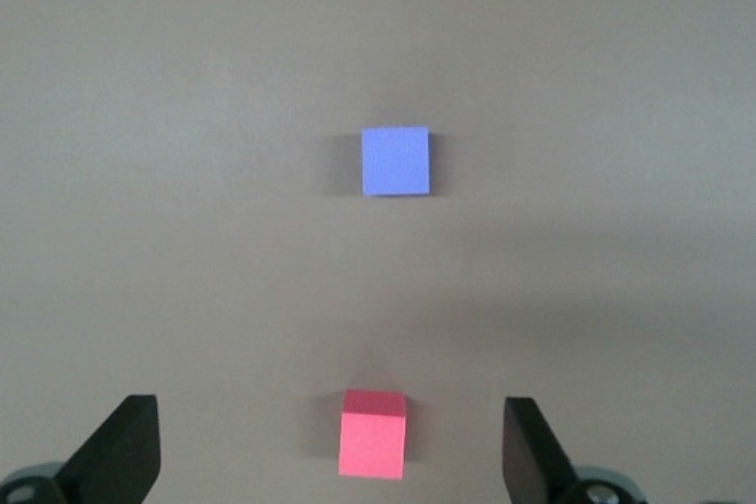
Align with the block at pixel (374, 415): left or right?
Right
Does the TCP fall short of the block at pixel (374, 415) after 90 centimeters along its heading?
Nope
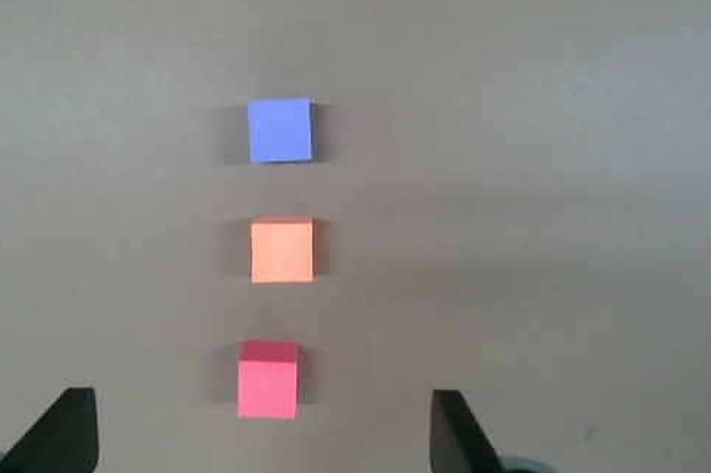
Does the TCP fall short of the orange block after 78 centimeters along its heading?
Nope
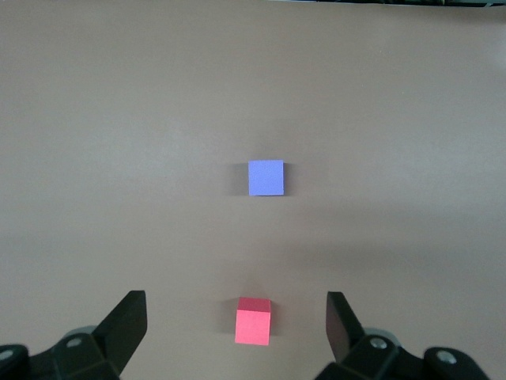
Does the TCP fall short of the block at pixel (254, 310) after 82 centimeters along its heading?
Nope
